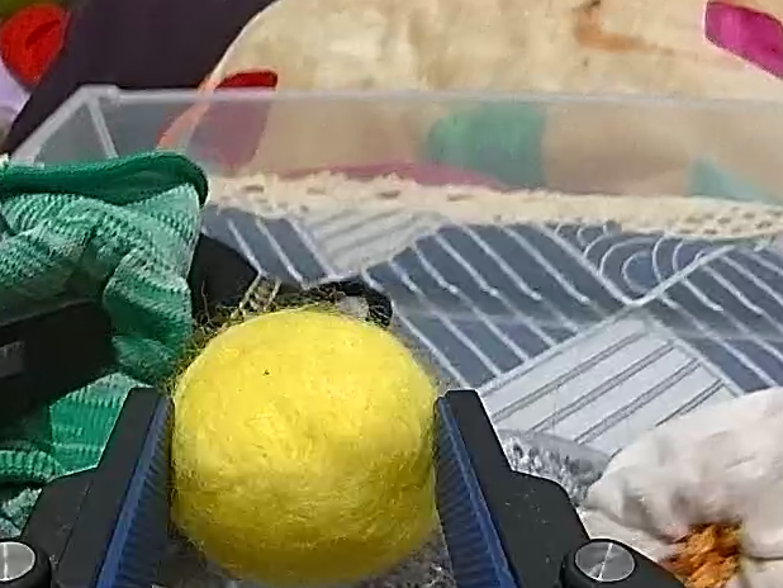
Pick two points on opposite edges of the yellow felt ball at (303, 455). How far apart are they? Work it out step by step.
True size: about 4.3 cm
Opposite edges: (303, 309), (303, 587)
Apparent size = 587 - 309 = 278 px
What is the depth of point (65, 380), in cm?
13.5
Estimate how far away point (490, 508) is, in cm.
8.6
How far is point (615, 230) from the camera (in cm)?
25.9
